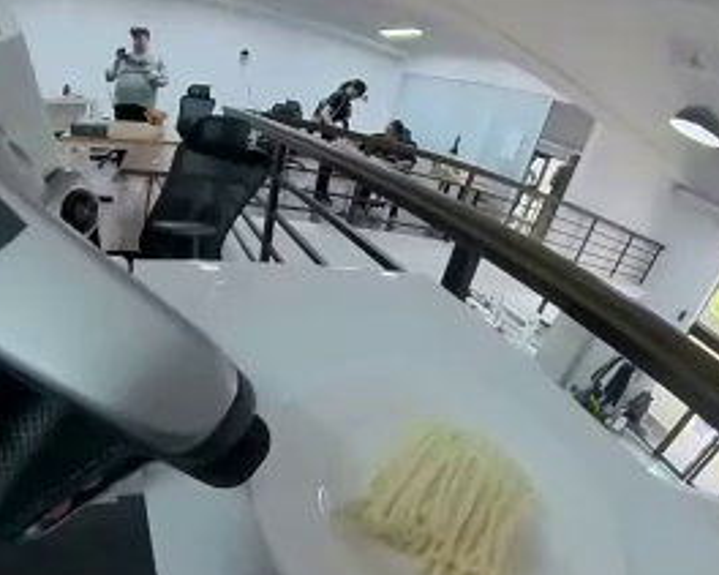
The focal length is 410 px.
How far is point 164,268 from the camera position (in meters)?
0.31

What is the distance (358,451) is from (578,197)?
616.3 cm

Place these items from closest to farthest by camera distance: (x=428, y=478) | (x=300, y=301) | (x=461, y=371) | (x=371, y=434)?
1. (x=428, y=478)
2. (x=371, y=434)
3. (x=461, y=371)
4. (x=300, y=301)

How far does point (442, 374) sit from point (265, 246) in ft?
6.69

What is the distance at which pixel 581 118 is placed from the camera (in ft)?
17.29

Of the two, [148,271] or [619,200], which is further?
[619,200]

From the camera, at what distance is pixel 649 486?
19.2cm

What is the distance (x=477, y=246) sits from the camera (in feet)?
2.85

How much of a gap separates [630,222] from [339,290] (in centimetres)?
662.9

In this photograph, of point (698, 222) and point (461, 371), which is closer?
point (461, 371)

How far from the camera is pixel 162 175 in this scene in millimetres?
2000

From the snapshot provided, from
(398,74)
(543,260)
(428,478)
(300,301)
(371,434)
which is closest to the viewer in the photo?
(428,478)

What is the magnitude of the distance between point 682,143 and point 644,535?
6.73 m

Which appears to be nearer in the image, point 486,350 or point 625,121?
point 486,350

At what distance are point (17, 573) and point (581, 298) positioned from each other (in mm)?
832

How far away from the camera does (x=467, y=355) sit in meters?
0.28

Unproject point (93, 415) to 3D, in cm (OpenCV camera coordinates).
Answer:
(-5.2, 2.2, 7.0)

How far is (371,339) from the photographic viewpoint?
0.27 m

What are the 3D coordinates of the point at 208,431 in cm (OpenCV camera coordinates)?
(-3.1, 2.7, 7.6)

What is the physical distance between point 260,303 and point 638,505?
268 mm

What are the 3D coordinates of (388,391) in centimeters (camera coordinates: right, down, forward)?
(1.5, 5.5, 21.6)

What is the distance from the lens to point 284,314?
0.908 feet

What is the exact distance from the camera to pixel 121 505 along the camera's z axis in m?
0.36
